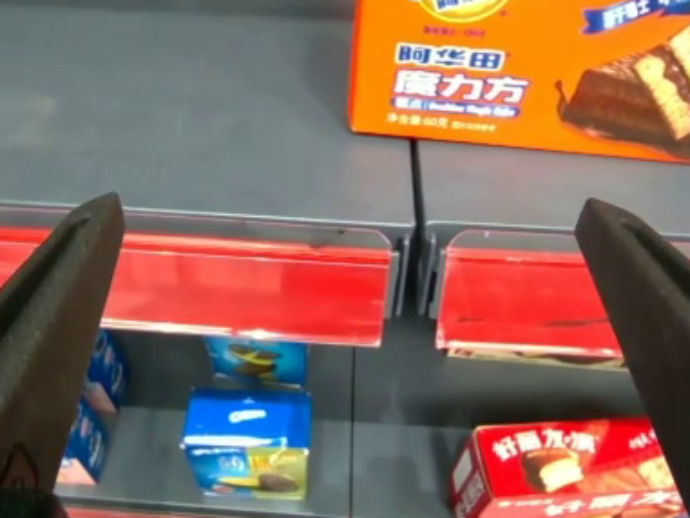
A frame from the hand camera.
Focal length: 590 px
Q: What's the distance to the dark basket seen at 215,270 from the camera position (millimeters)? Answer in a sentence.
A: I don't see any dark basket in this image.
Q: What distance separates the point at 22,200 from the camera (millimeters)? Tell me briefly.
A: Maybe 218 mm.
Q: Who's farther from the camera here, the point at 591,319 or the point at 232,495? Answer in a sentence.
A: The farther one is the point at 232,495.
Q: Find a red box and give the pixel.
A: 551,470
